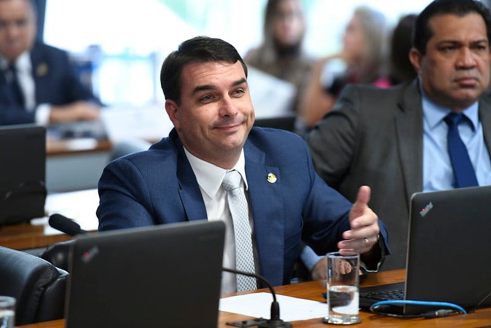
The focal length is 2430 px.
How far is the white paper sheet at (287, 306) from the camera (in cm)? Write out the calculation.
Endpoints: (219, 299), (327, 313)
True span ≈ 19.7 cm
Span in the image = √((327 − 219)² + (313 − 299)²) = 109 px
Depth = focal length × true span / span in the image = 2430 × 19.7 / 109 = 439.2 cm
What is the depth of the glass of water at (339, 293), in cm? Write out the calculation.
Endpoints: (337, 252), (337, 324)
True span ≈ 12.8 cm
Span in the image = 324 − 252 = 72 px
Depth = focal length × true span / span in the image = 2430 × 12.8 / 72 = 432.0 cm
